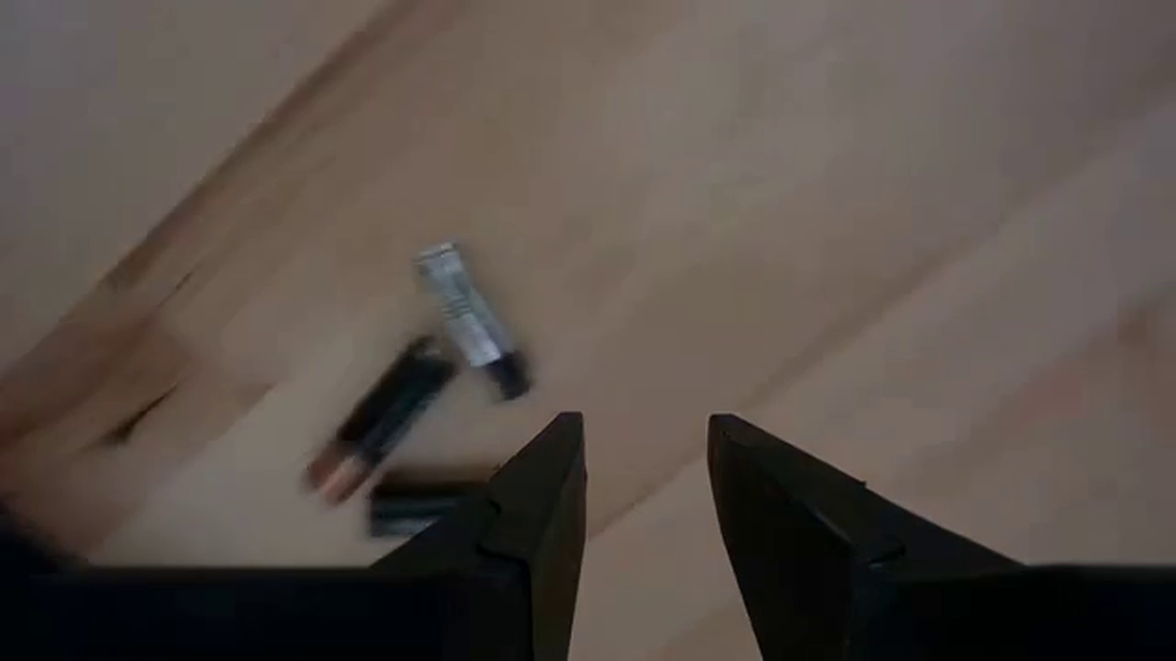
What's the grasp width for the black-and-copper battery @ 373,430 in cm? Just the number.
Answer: 1.5
